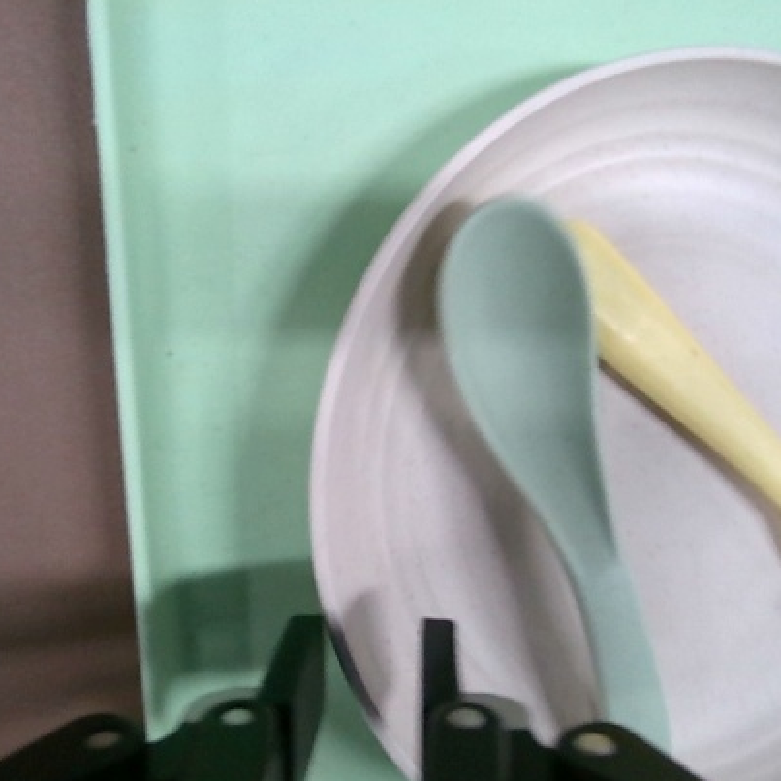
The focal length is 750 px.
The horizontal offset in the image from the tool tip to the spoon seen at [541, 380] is 3.6 cm to the right.
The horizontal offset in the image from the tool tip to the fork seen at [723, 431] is 8.5 cm to the right.
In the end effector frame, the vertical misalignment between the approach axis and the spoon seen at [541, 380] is 6.8 cm up.
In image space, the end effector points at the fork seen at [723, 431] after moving up.
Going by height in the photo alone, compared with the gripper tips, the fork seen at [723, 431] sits higher.
